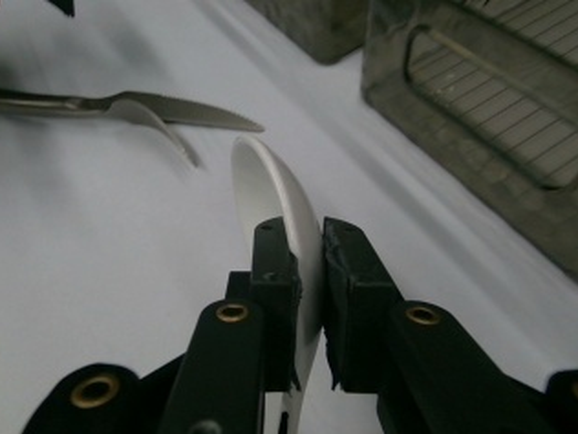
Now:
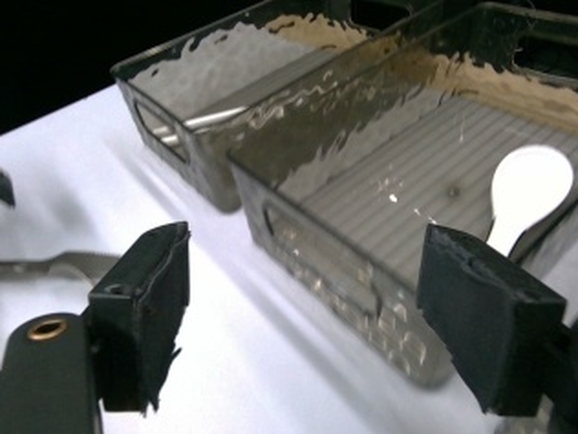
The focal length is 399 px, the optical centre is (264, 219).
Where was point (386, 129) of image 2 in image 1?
out of view
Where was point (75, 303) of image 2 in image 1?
[141, 149]
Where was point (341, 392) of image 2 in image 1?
[477, 281]
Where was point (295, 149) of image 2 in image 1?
out of view
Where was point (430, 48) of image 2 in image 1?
out of view
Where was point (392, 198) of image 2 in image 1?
hidden
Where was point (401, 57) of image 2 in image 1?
out of view
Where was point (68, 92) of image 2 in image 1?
out of view
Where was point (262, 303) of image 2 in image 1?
[374, 170]
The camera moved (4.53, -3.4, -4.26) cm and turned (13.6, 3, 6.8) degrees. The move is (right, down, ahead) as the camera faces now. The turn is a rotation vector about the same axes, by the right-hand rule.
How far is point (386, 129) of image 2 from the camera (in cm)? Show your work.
Match in image 1: out of view, so can't triangulate
Depth by eye ≈ 32.3 cm
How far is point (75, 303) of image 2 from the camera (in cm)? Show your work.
Match in image 1: (141, 149)
Lens distortion: small
With the camera's turn undone = (141, 149) rotated by (-13.6, -3, -6.8) degrees = (117, 260)
Disparity in y = 260 − 303 = -43 px
Pixels from centre = 260 − 219 = 41 px
Depth = (focal length × move down − pixels from centre × move ahead) / disparity = (399 × (-3.4) − 41 × (-4.26)) / (-43) = (-1356.6 − (-174.66)) / (-43) = -1181.94 / (-43) = 27.5 cm
